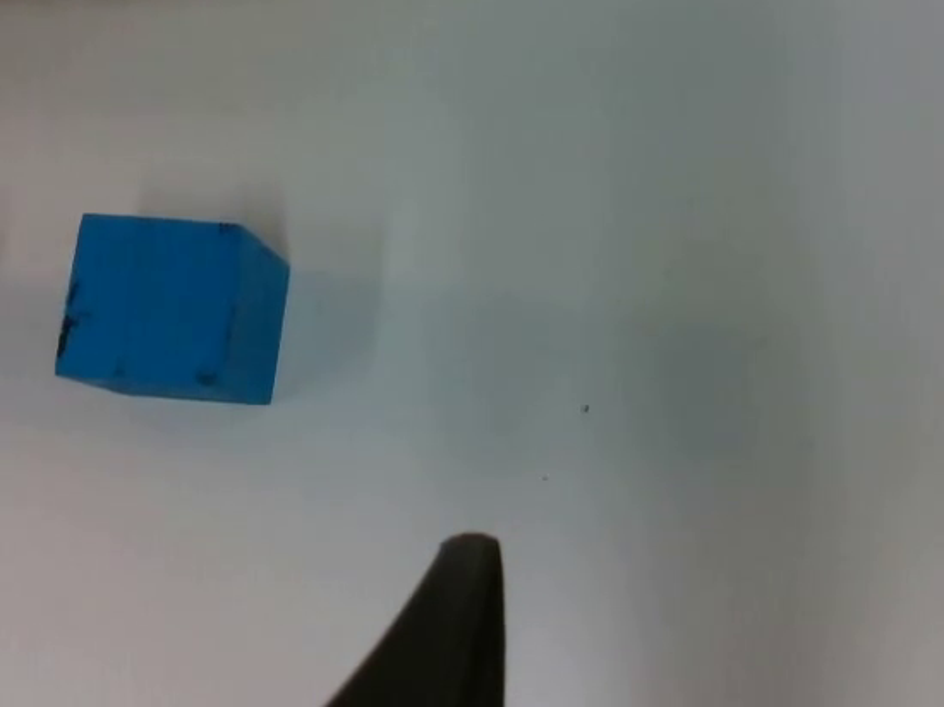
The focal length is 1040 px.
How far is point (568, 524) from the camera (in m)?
0.34
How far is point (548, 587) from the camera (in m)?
0.33
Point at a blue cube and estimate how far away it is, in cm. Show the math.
Position in the image: (177, 302)
Edges: (67, 297), (282, 319)
Size in the image = √((282 - 67)² + (319 - 297)²) = 216 px
Real size ≈ 6.5 cm
Depth = focal length × real size / size in the image = 1040 × 6.5 / 216 = 31.3 cm
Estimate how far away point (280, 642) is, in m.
0.33
